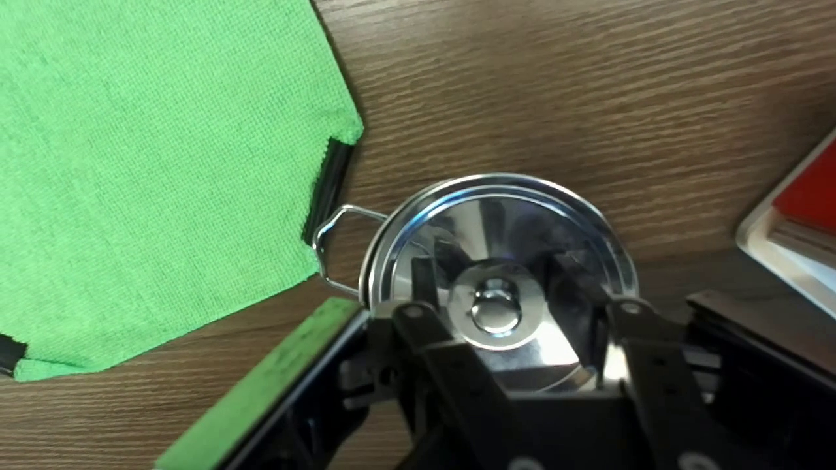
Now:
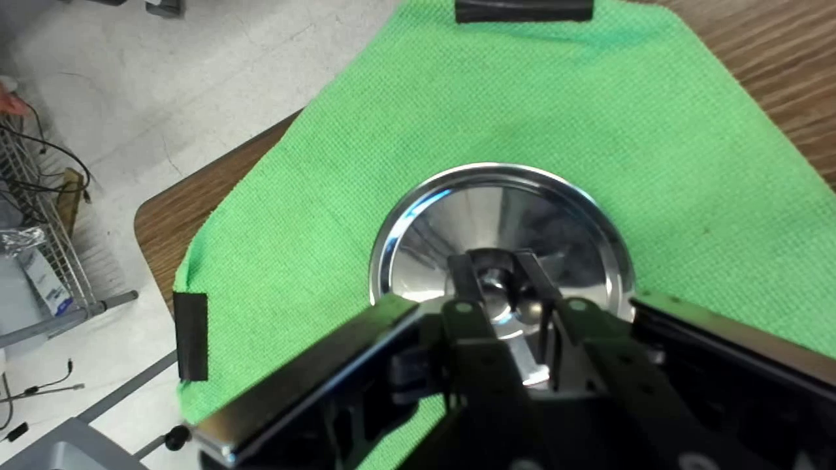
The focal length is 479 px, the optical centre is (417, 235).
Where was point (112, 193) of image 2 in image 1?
out of view
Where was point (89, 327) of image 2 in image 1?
out of view
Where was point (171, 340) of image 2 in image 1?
out of view
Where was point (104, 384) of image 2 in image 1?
out of view
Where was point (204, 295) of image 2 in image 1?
out of view
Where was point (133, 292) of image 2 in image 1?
out of view
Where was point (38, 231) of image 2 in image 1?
out of view
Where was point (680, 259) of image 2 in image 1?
out of view
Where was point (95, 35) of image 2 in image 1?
out of view
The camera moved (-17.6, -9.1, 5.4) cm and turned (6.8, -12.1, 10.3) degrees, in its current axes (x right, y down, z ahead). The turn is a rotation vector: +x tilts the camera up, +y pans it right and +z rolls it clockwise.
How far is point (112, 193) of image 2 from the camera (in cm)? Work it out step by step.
Same point in image 1: out of view, so can't triangulate
Depth ≈ 121.1 cm
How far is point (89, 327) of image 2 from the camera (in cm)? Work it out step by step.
Same point in image 1: out of view, so can't triangulate
Depth ≈ 133.6 cm
